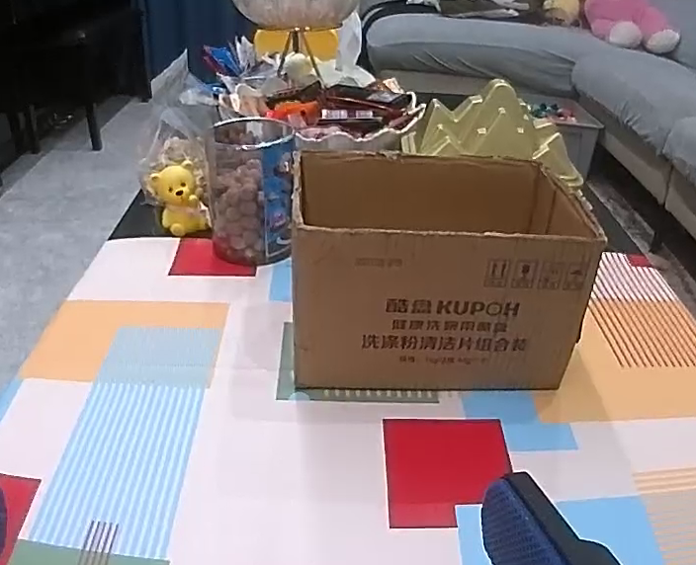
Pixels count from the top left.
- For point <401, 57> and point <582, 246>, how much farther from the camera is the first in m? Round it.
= 1.6
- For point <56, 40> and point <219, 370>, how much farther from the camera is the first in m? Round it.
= 1.3
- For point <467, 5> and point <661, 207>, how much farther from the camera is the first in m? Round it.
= 0.6
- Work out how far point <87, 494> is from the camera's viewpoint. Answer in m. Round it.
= 0.4
